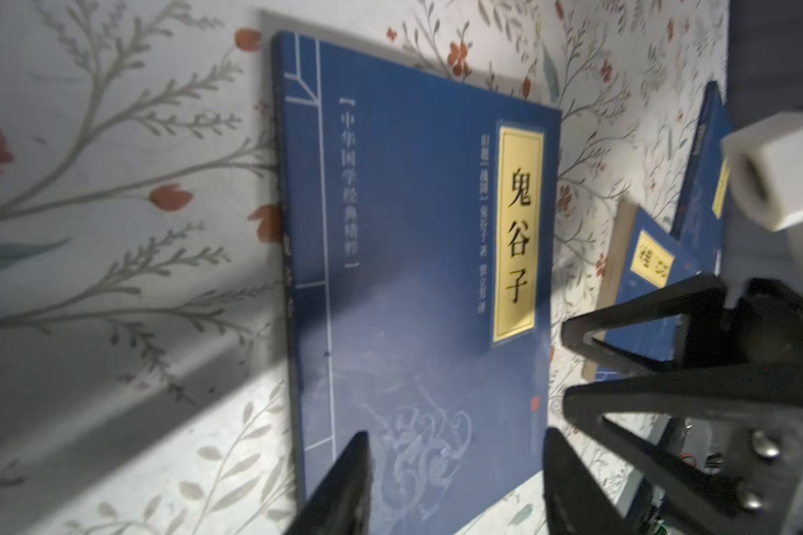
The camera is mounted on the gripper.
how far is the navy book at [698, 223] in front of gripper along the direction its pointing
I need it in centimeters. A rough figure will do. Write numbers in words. Thirty centimetres
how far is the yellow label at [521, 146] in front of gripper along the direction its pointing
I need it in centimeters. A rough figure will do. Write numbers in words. Eleven centimetres
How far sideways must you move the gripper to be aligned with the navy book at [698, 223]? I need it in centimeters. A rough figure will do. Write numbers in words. Right: twenty-eight centimetres
